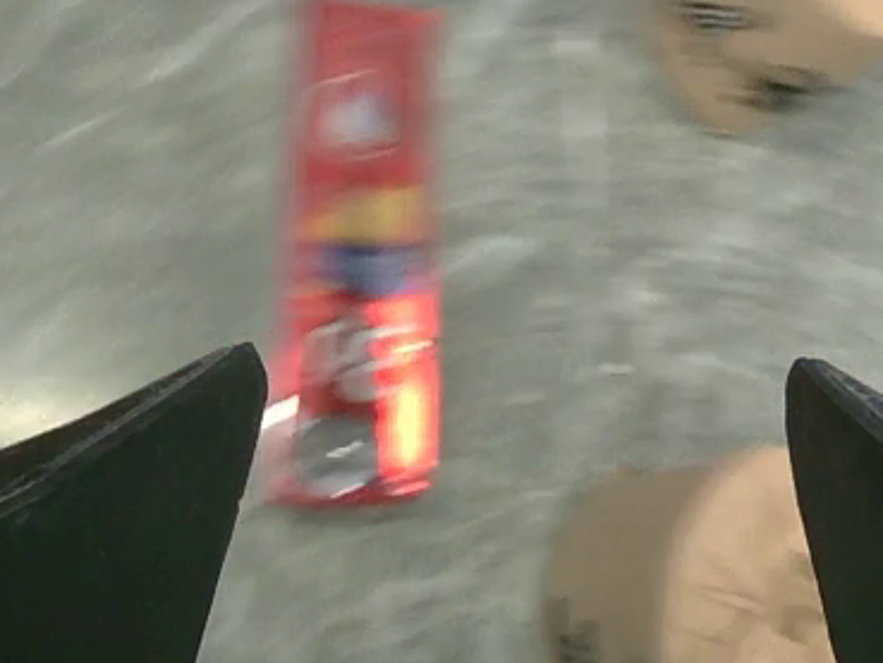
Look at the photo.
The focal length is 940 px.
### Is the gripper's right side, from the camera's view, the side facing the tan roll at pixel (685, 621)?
Yes

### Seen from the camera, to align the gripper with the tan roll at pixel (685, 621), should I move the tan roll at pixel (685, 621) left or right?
Left

